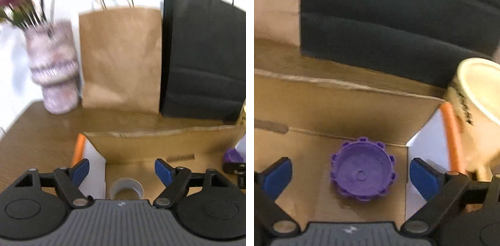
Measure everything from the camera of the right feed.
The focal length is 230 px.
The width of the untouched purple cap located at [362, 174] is 0.05 m.
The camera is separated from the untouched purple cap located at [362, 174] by 0.17 m.
